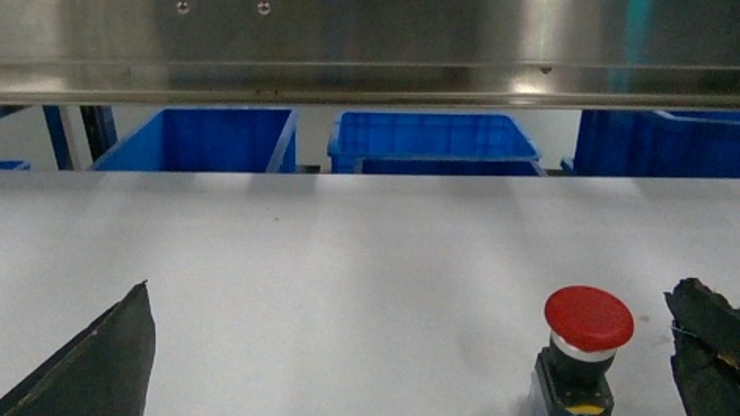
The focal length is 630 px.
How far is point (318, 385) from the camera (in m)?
0.339
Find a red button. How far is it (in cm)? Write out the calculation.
Pixel: (586, 316)
Edges: (547, 318), (632, 318)
Span in pixels = 632 - 547 = 85 px
Real span: about 3.7 cm
Distance = focal length * real span / span in pixels = 630 * 3.7 / 85 = 27.4 cm
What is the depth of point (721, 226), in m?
0.470
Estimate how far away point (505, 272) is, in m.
0.424
